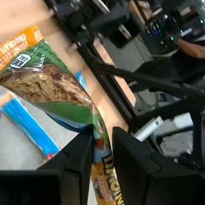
How far is the green-and-orange granola bar at 51,85 from where the picture was taken? Use mm.
~107 millimeters
Estimate the sideways and vertical offset of the green-and-orange granola bar at 51,85 from the gripper's line of sight. Use mm.
left 31 millimeters, up 29 millimeters
